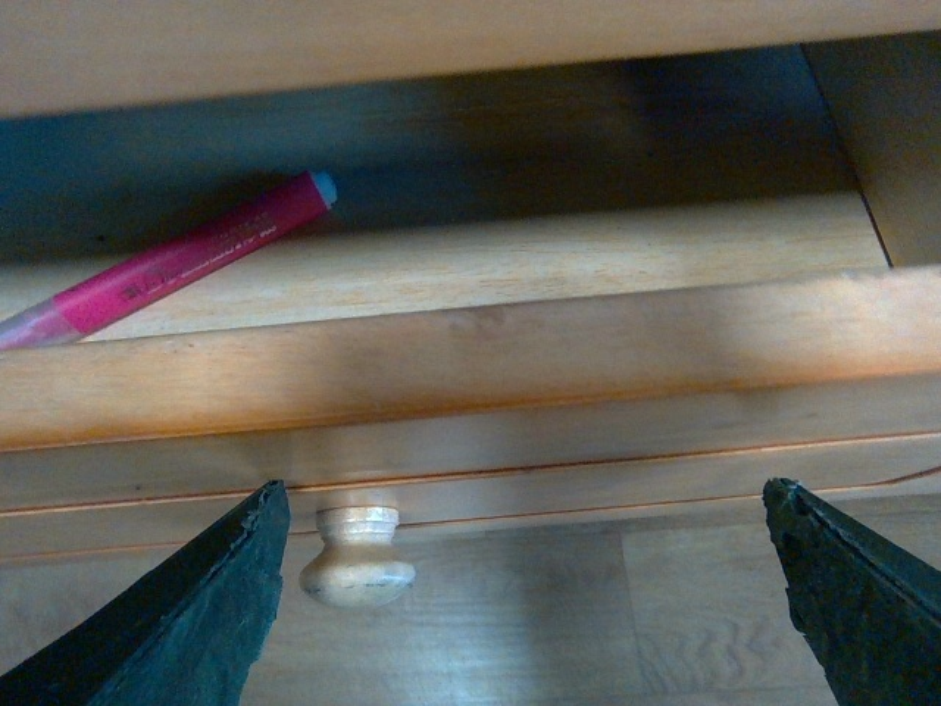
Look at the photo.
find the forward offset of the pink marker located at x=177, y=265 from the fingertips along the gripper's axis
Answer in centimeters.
around 10.4 cm
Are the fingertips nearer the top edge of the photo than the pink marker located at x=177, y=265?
no
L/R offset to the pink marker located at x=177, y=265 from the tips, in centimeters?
10.4 cm left
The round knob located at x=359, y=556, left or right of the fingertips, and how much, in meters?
0.029 m left
